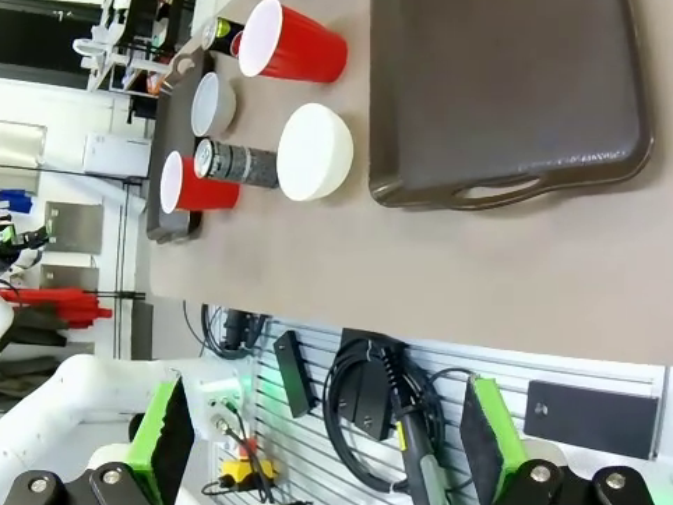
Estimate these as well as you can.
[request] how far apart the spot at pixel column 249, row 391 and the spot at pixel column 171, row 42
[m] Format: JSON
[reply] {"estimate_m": 2.48}
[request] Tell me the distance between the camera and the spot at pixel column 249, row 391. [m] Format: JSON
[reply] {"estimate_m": 1.01}
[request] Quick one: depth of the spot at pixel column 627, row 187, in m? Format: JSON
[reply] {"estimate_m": 0.32}
